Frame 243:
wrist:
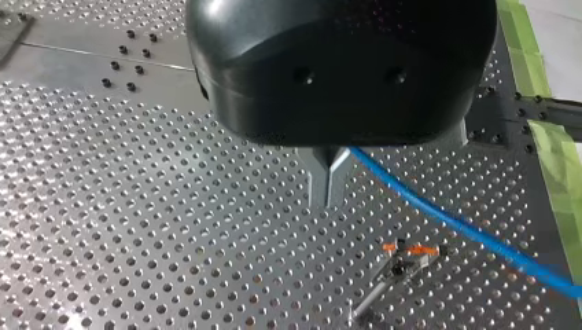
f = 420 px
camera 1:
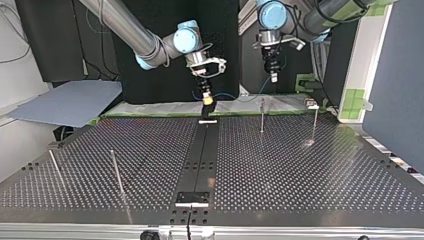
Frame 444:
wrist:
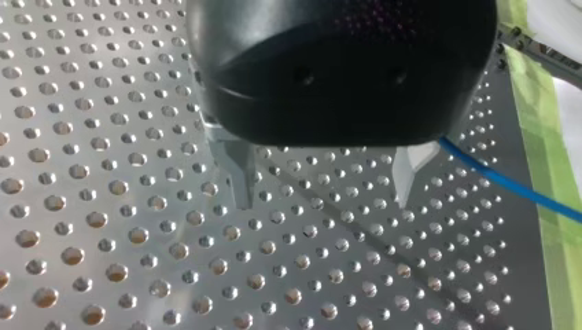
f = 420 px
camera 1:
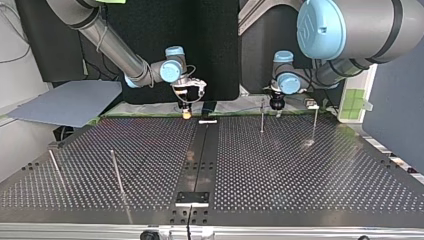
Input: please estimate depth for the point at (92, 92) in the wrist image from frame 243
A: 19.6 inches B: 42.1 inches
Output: A
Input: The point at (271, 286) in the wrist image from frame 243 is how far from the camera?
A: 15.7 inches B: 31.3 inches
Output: A
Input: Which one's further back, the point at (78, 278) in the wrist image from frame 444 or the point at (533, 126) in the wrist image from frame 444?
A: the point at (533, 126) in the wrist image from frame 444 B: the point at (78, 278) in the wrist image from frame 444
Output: A
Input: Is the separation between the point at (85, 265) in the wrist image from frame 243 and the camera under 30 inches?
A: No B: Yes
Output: B
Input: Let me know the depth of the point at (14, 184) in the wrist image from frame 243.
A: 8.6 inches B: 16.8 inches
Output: B
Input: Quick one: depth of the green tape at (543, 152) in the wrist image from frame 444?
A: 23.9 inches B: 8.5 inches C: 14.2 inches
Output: C
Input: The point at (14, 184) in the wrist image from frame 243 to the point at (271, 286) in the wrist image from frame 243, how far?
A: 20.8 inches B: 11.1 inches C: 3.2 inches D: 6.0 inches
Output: B
